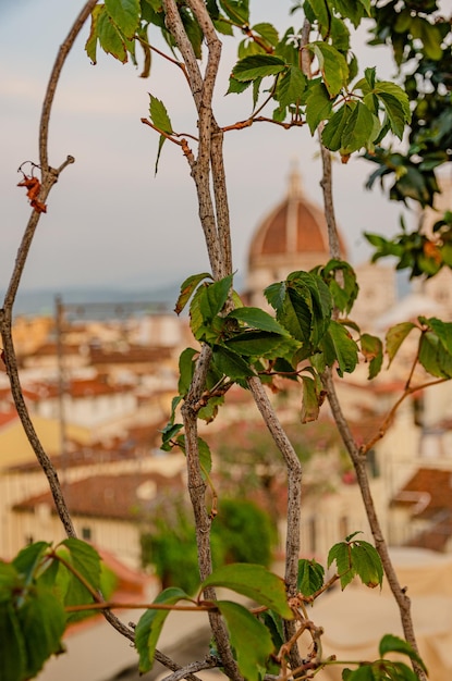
To pick up the branch near [292, 500], how wide is it across?
=> Roughly 1.1 centimetres.
How far away does the green leaf near [41, 628] sit from the point where this was shot?
=> Roughly 97.6 centimetres.
If I'm looking through this camera, how far away is the branch near [292, 500]?
=> Roughly 105.7 centimetres.
